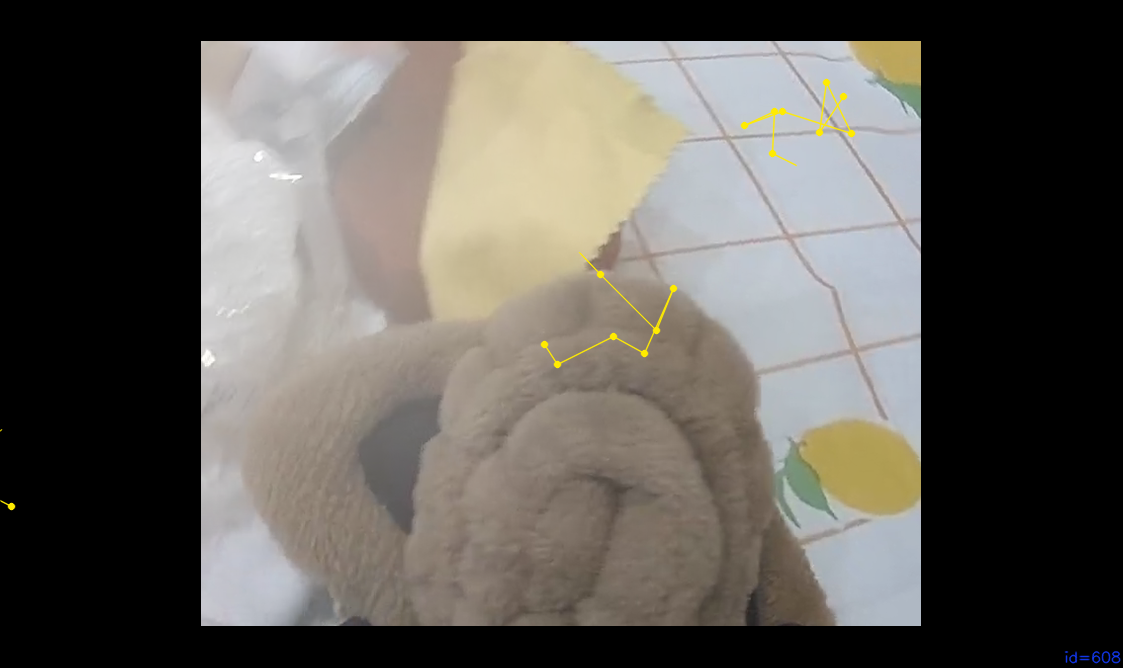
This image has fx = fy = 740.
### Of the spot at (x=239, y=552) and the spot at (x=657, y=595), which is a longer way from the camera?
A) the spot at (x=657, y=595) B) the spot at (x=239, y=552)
B)

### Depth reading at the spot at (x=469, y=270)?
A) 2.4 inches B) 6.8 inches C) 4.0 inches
B)

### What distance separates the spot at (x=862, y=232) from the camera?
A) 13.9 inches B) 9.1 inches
B)

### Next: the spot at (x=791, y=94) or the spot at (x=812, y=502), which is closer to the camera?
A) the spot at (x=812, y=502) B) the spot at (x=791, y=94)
A)

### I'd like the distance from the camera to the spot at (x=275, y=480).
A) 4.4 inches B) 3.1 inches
A)

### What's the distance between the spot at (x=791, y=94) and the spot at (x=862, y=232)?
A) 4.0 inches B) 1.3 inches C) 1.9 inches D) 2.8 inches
D)

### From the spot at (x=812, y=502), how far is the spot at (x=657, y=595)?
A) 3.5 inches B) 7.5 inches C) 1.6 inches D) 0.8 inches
A)

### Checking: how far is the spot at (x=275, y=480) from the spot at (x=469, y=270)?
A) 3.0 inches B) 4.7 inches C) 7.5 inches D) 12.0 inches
A)

